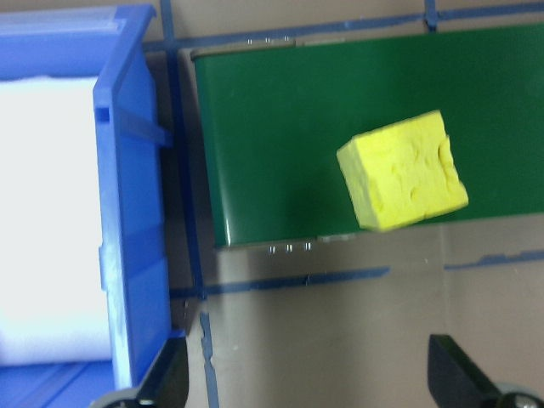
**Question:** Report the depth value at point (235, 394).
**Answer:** 38.7 cm

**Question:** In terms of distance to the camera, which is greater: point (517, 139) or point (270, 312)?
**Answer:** Point (270, 312)

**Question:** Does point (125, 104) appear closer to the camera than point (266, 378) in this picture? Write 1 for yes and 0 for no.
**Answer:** 1

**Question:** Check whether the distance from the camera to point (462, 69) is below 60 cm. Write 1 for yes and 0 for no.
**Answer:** 1

